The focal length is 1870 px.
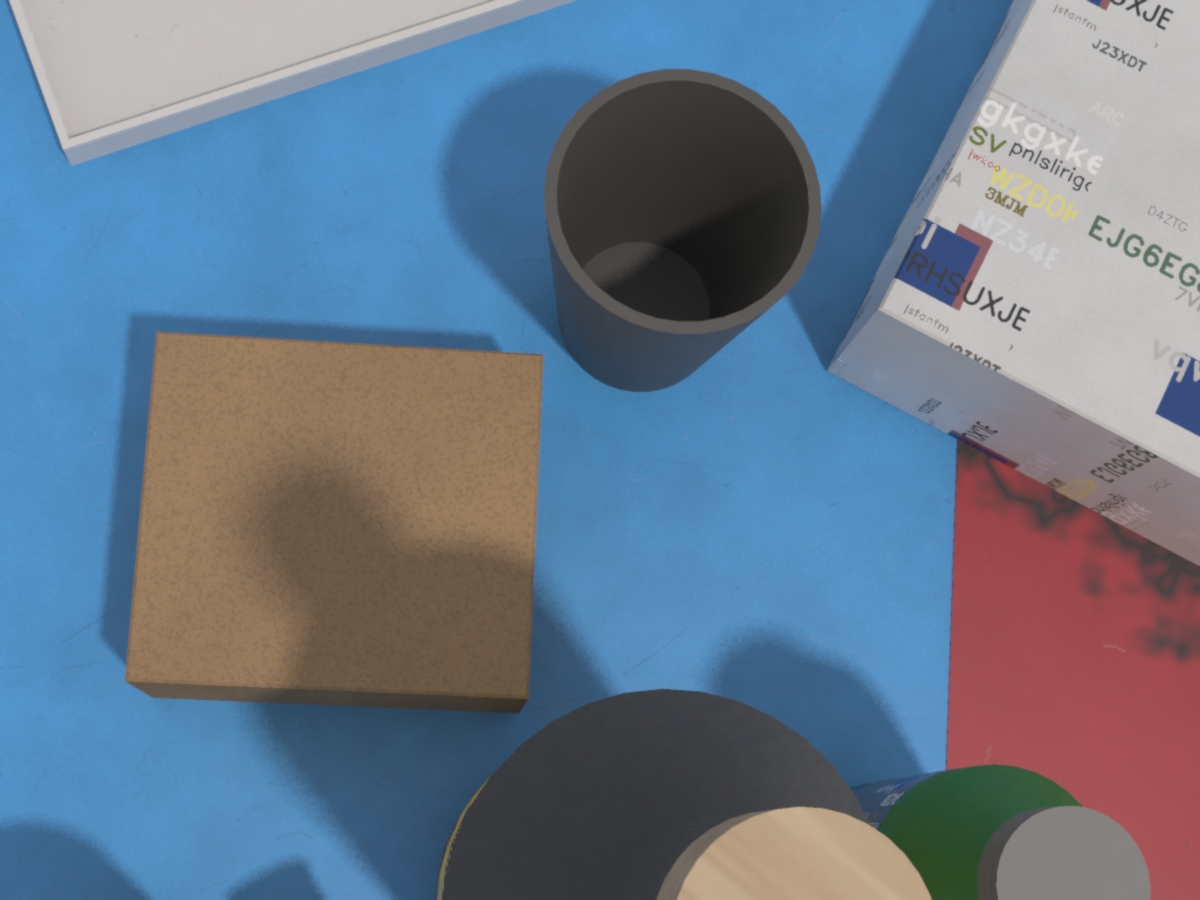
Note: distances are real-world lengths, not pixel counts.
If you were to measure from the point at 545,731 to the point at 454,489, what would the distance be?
155mm

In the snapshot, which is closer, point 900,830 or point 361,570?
point 900,830

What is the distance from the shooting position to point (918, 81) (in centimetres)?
55.4

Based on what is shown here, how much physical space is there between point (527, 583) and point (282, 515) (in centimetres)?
6.3

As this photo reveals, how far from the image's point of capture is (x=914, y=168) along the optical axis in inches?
21.59

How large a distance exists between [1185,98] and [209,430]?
0.27 m

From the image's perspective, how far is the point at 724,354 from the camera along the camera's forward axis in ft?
1.74

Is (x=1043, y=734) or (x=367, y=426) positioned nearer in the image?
(x=367, y=426)

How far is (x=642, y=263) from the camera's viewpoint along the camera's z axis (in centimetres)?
53.0

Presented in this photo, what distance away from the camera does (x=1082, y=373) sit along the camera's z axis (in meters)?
0.47

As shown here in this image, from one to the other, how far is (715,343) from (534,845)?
0.19m

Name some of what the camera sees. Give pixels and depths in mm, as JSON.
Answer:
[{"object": "cup", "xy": [674, 223], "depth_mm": 517}]

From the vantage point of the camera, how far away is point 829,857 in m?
0.20

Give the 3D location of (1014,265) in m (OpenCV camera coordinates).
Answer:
(0.106, -0.047, 0.477)

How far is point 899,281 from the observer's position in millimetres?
473

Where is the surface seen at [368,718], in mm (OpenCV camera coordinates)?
(-62, 72, 500)

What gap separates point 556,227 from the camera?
0.43 metres
